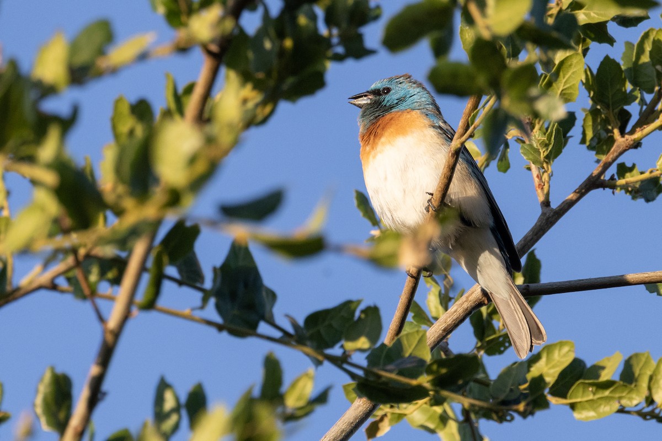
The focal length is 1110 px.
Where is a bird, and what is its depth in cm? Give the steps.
Location: (469, 197)
Endpoints: (370, 88), (539, 344)
Size in the image = √((539 − 370)² + (344 − 88)²) = 307 px
Actual size ≈ 13.0 cm
Distance from the camera = focal length × actual size / size in the image = 1110 × 13.0 / 307 = 47.0 cm
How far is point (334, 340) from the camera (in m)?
0.272
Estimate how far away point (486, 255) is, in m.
0.467
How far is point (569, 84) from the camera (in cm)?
36.5
